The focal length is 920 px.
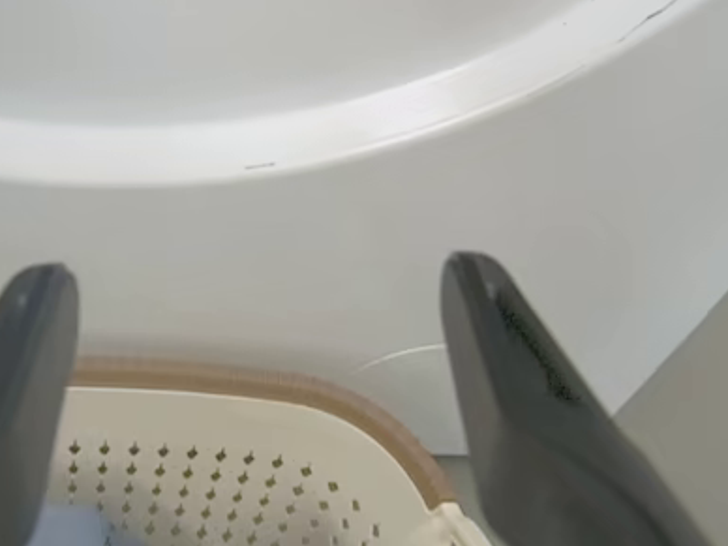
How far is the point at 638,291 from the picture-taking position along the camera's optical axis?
395mm

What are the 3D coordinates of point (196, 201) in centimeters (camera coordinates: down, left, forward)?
(-2.3, 5.7, 30.8)

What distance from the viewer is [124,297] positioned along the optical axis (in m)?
0.347

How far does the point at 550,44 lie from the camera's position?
285mm

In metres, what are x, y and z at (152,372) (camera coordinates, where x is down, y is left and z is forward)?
(0.039, 0.081, 0.359)

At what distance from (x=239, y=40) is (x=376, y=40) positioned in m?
0.043

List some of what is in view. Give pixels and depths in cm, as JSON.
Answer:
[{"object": "basket", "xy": [248, 428], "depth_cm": 37.6}]

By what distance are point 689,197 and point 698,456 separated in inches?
10.47

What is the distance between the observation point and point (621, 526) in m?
0.074

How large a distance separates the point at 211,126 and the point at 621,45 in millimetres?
132

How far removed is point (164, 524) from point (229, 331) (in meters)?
0.098

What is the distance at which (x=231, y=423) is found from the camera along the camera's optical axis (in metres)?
0.374

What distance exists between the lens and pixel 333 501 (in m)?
0.391

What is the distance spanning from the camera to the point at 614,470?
7.8cm

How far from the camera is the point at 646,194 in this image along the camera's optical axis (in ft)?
1.119
